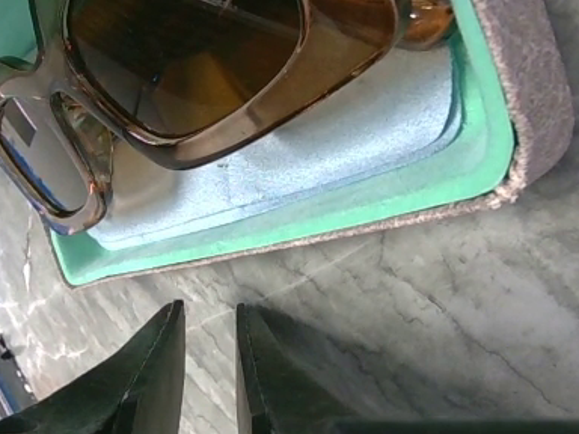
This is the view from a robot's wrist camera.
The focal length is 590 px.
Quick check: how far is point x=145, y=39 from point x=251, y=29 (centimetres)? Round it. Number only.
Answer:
2
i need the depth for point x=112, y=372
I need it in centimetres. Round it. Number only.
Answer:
9
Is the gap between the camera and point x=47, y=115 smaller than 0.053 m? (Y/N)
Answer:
N
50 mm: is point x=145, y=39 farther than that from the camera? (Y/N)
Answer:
Y
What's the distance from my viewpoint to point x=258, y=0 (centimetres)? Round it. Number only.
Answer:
8
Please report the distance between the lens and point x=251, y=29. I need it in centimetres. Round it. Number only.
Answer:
8
